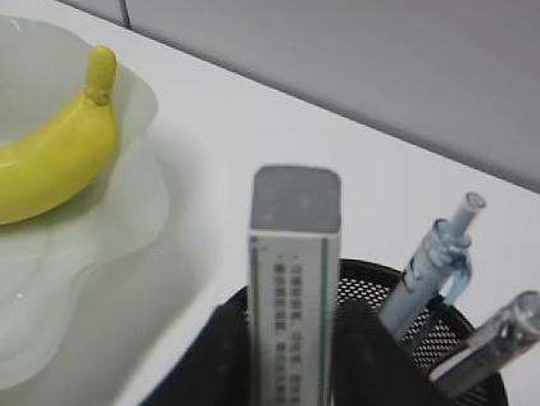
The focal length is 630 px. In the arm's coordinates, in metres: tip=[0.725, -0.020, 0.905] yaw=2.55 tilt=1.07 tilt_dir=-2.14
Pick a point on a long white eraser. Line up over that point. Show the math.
Long white eraser: at (293, 246)
Going straight down, the gripper lands at: (293, 352)
Gap right in the picture ~ 0.001 m
Gap up in the picture ~ 0.008 m
Picture right, in the arm's axes = (cos(yaw), sin(yaw)) = (cos(2.55), sin(2.55)) = (-0.830, 0.558)
Picture up, in the arm's axes = (-sin(yaw), cos(yaw)) = (-0.558, -0.830)
Move = gap right * picture right + gap up * picture up = 0.001 * (-0.830, 0.558) + 0.008 * (-0.558, -0.830) = (-0.005, -0.006) m
New position = tip + move = (0.725, -0.020) + (-0.005, -0.006) = (0.720, -0.026) m
Distance to move = sqrt((-0.005)**2 + (-0.006)**2) = 0.008 m
Lined up before the move (within 0.02 m)? 0.008 < 0.02, so yes
